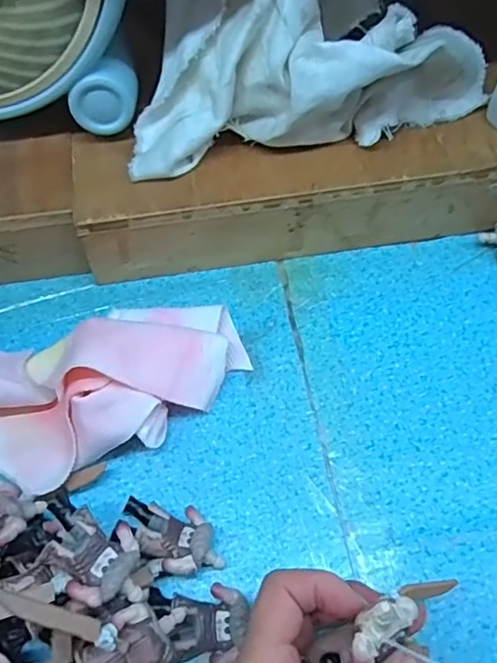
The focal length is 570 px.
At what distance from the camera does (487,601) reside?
29.1 centimetres

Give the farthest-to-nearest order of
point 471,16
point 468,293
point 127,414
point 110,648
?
point 471,16 → point 468,293 → point 127,414 → point 110,648

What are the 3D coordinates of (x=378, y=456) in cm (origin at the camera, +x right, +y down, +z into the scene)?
(7.6, 7.3, 32.9)

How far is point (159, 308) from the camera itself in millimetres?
366

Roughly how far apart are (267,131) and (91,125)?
113mm

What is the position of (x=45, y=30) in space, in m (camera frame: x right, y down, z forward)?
(-0.112, -0.166, 0.317)

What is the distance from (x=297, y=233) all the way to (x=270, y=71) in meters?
0.10

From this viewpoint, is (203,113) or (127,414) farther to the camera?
(203,113)

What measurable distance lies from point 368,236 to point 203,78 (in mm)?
150

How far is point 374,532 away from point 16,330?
25.5 cm

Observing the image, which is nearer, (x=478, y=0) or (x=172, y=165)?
(x=172, y=165)

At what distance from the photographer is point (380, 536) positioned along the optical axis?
1.007 ft

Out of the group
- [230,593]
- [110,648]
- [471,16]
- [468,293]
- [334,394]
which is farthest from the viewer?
[471,16]

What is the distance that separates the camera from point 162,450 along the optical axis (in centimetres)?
33.1

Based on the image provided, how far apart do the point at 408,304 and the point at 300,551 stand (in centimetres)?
17.5

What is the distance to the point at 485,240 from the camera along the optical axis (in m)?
0.40

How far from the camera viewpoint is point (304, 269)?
39.8cm

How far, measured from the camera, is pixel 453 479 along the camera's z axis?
0.32m

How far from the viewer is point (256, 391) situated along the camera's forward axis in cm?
35.0

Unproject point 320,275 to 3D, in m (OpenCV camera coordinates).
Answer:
(0.049, -0.038, 0.394)

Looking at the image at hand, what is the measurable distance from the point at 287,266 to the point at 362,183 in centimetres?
7.8

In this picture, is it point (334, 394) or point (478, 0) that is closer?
point (334, 394)

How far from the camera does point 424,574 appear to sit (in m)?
0.30
